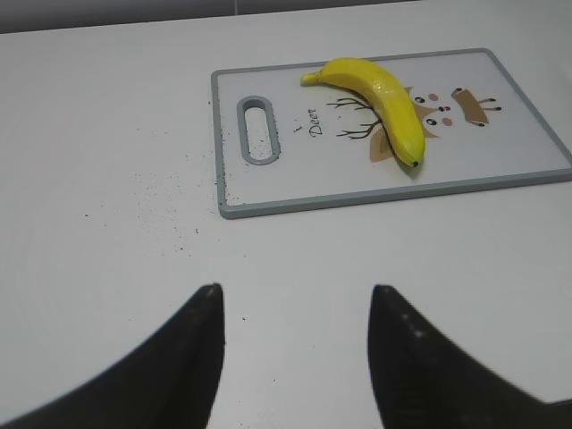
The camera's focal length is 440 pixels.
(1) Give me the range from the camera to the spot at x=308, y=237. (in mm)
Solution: 397 millimetres
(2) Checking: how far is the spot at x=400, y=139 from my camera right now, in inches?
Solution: 16.8 inches
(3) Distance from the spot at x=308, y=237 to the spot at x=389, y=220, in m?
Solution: 0.077 metres
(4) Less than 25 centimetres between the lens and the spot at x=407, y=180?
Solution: No
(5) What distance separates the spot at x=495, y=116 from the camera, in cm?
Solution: 48.1 centimetres
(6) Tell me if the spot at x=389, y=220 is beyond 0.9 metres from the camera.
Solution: No
